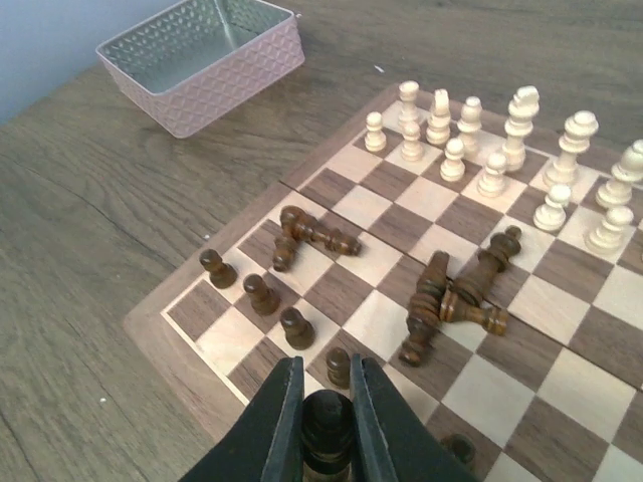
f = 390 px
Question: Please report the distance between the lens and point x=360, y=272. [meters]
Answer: Around 0.231 m.

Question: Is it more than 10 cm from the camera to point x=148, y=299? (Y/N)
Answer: Y.

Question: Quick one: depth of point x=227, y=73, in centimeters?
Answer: Around 37.9 cm.

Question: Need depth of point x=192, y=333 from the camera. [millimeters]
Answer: Around 229 mm.

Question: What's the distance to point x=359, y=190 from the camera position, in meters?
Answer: Around 0.270 m.

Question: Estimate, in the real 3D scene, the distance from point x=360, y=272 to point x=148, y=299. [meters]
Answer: Around 0.136 m.

